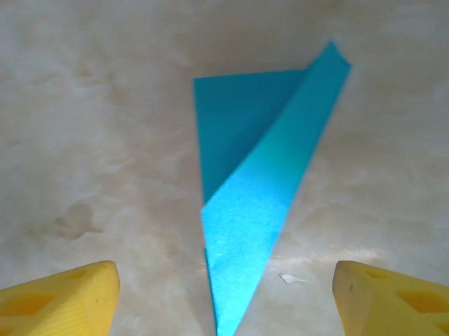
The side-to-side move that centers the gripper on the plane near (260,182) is 2 centimeters to the right.
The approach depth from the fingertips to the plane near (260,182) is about 7 centimeters.
